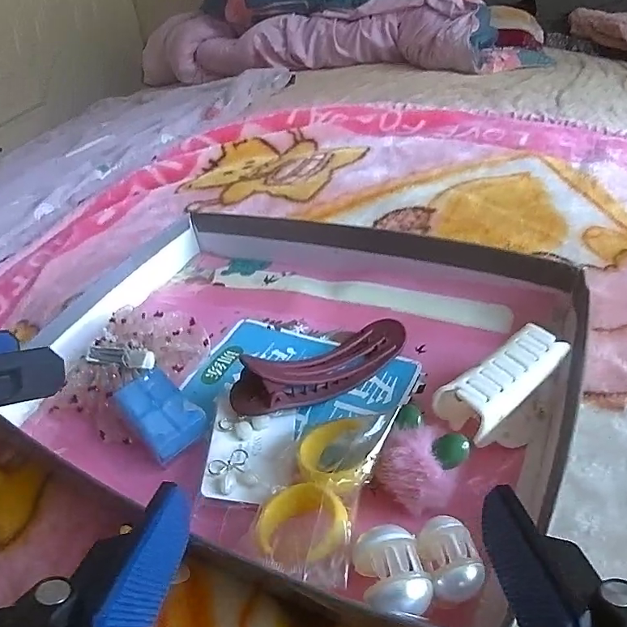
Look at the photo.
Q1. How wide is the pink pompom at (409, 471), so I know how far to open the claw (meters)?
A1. 0.034 meters

